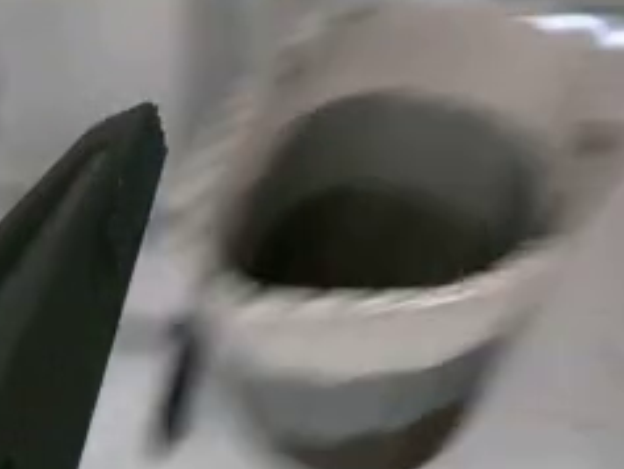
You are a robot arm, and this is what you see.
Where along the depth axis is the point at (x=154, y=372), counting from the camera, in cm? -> 109.7
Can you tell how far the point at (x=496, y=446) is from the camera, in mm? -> 1096
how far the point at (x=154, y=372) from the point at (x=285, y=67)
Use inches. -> 18.0
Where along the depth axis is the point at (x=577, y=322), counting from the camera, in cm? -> 122.0
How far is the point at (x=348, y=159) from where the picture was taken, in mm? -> 1083
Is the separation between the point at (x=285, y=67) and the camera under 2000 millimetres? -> Yes.
